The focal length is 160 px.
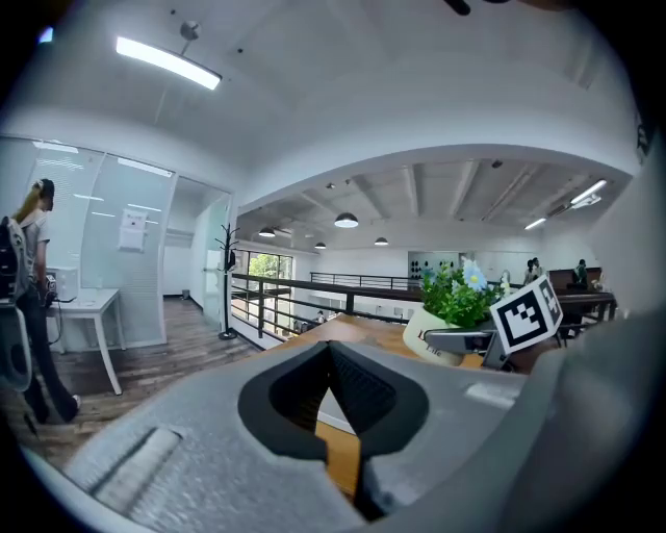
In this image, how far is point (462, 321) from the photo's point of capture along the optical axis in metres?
0.192

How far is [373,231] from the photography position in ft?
24.103

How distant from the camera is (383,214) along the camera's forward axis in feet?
20.680

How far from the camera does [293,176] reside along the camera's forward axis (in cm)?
181.3

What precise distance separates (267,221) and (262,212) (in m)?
0.521

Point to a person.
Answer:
[29,294]

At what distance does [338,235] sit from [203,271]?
6396mm

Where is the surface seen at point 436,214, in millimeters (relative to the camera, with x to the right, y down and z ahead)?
(4534, -2112, 5873)

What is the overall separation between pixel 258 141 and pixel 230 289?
279.8 cm

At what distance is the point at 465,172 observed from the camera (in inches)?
114.76

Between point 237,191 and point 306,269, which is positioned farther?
point 306,269

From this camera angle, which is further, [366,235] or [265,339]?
[366,235]

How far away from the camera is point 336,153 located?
59.03 inches

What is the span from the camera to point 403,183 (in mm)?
4175

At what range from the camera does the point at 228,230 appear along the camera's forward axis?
2179mm

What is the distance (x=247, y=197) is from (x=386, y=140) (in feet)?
7.580

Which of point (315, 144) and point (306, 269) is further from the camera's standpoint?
point (306, 269)

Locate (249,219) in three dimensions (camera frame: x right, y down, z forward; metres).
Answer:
(-3.161, -1.733, 5.553)
